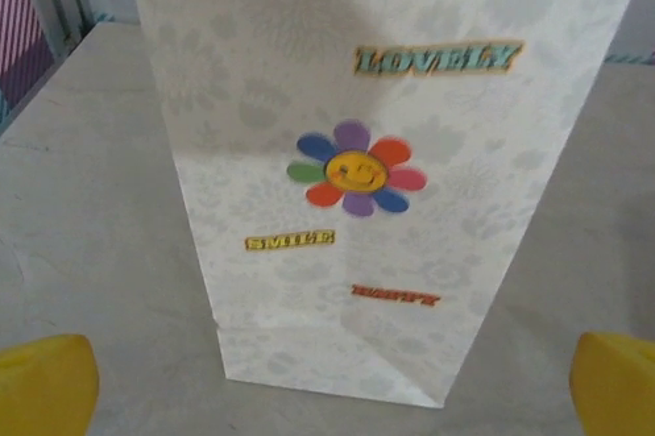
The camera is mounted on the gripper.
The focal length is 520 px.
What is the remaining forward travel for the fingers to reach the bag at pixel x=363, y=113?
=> Something like 6.2 cm.
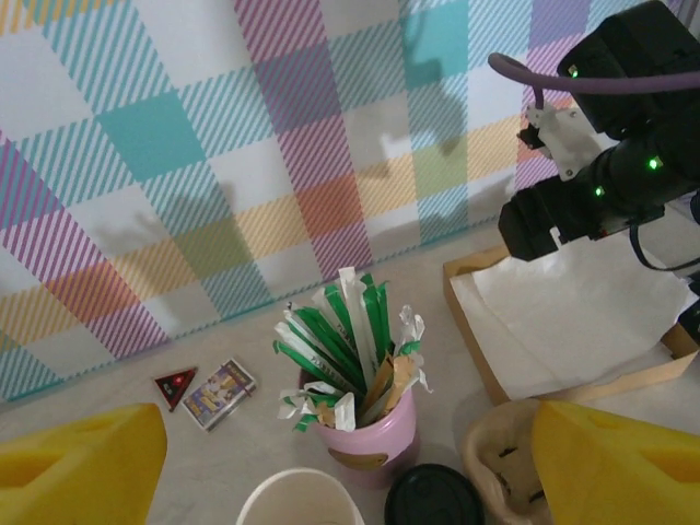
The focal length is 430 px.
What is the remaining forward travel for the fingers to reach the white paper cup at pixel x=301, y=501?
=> Something like 15.9 cm.
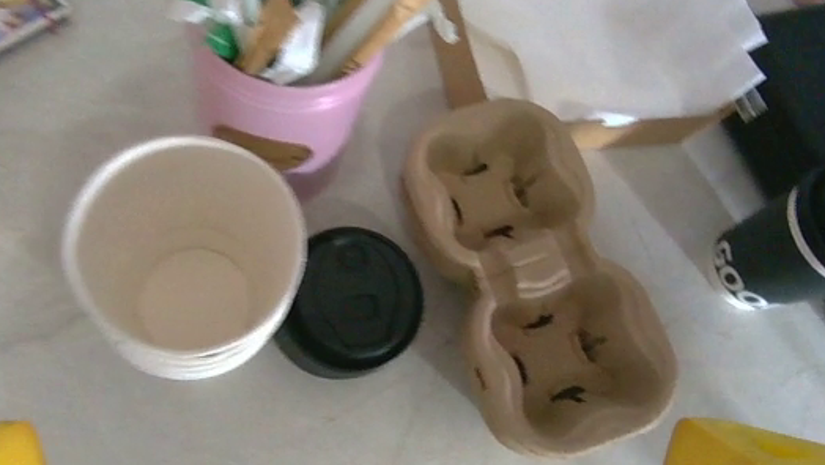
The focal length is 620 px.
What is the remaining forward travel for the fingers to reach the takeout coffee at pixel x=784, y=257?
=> Something like 28.8 cm.
